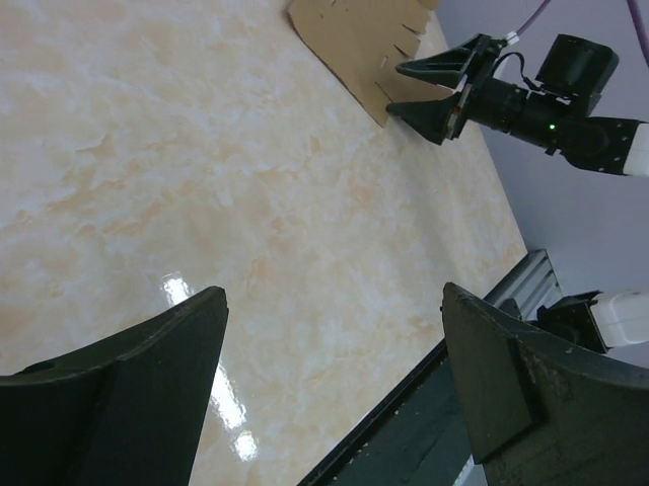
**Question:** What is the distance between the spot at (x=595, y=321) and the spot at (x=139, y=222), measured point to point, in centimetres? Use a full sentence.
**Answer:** A straight line from the spot at (x=595, y=321) to the spot at (x=139, y=222) would be 48.3 cm long.

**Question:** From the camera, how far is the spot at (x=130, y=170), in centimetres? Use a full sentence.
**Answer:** The distance between the lens and the spot at (x=130, y=170) is 29.6 cm.

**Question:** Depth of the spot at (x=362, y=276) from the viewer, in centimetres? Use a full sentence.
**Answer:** From where the picture was taken, the spot at (x=362, y=276) is about 43.3 cm away.

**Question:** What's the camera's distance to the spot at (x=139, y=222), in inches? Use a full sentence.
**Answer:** The spot at (x=139, y=222) has a depth from the camera of 11.5 in.

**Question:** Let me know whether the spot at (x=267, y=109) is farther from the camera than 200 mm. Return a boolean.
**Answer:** true

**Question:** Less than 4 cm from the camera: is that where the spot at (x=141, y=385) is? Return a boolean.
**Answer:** false

